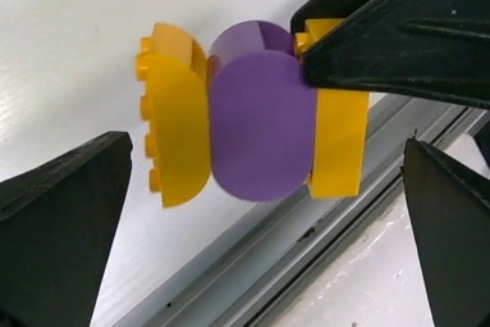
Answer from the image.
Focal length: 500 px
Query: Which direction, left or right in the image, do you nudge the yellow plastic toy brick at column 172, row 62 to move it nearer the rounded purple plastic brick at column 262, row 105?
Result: right
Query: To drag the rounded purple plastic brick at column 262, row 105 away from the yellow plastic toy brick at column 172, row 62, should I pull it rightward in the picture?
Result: yes
